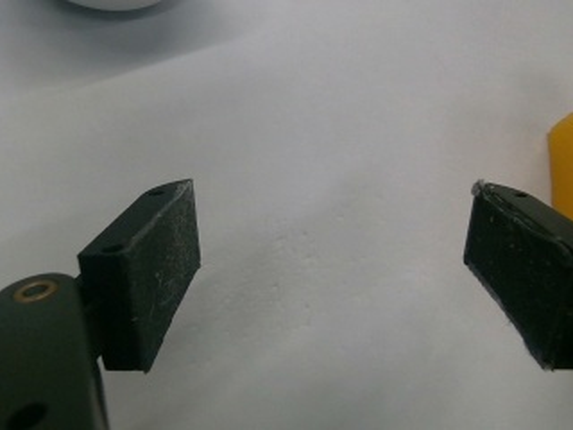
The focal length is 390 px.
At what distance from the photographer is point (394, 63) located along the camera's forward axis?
0.641 feet

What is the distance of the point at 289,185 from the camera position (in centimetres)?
15.7

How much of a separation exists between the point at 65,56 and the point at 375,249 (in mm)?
151

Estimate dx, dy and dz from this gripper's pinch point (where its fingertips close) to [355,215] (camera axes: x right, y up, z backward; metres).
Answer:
(0.017, -0.005, -0.048)

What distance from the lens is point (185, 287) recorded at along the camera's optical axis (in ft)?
0.331

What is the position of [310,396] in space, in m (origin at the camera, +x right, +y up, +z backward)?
(0.008, -0.059, -0.125)

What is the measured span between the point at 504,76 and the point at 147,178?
190mm

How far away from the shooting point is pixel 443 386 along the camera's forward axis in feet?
0.433

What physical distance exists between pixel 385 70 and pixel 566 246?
0.145 metres

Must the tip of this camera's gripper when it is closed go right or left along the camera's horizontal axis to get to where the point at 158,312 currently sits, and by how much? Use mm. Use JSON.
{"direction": "left", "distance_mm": 38}

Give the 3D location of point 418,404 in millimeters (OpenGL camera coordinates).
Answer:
(45, -64, -128)

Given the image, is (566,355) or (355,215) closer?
(566,355)

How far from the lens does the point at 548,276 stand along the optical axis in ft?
0.240

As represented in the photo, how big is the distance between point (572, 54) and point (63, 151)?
0.900ft

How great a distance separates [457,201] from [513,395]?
0.078 metres

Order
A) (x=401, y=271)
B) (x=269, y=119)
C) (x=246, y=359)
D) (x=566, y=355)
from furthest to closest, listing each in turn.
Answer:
1. (x=269, y=119)
2. (x=401, y=271)
3. (x=246, y=359)
4. (x=566, y=355)

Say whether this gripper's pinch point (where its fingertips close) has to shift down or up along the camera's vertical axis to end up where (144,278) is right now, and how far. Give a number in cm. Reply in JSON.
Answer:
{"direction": "down", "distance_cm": 1.7}

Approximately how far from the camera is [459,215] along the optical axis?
0.162m

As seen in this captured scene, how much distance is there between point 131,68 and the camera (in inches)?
6.68

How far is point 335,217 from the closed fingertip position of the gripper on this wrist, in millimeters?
47

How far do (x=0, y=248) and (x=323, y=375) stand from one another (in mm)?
114

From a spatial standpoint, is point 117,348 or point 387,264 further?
point 387,264

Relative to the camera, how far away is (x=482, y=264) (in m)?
0.096

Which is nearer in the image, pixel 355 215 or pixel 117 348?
pixel 117 348

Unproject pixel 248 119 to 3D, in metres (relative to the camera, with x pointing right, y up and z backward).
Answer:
(-0.016, 0.041, -0.167)

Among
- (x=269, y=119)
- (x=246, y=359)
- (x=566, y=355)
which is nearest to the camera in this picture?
(x=566, y=355)

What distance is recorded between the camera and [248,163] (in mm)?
158
